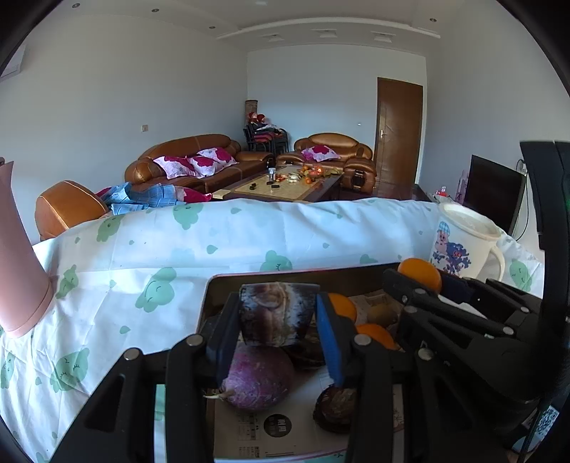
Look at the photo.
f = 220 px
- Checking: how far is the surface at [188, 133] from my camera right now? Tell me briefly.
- 280 centimetres.
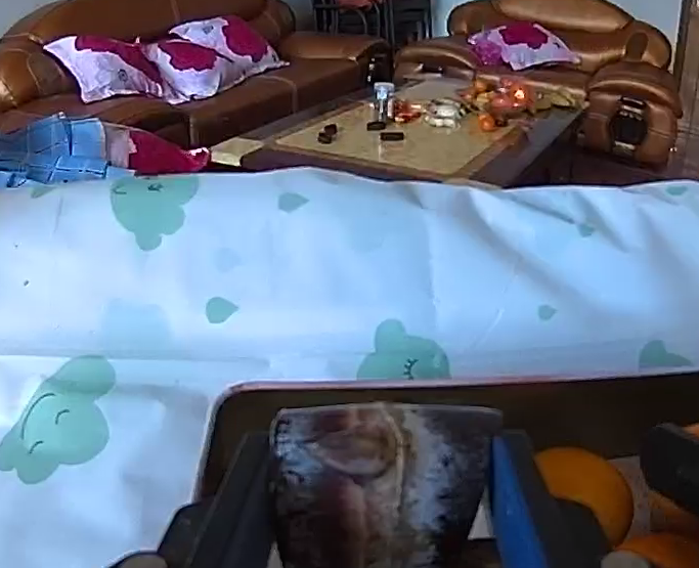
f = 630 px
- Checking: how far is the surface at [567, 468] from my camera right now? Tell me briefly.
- 18 centimetres.
